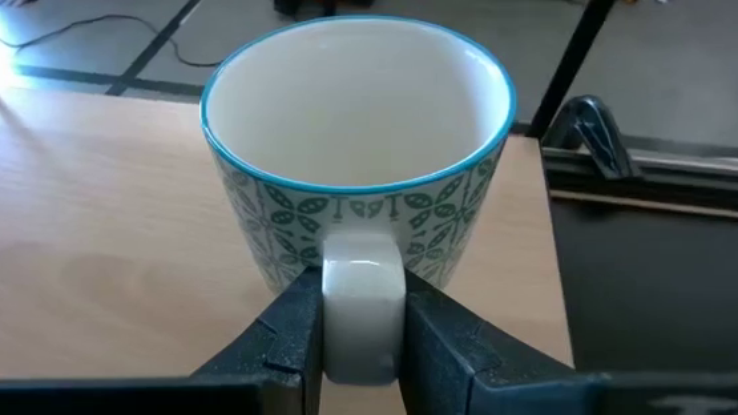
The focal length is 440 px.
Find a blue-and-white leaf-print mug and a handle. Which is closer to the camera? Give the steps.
Blue-and-white leaf-print mug: pixel (358, 107), depth ≈ 15.8 cm
Handle: pixel (363, 289), depth ≈ 8.9 cm
Compare the depths: 8.9 < 15.8
Closer to the camera: handle
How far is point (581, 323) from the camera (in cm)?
23.5
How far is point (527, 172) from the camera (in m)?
0.253
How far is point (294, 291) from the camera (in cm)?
9.0
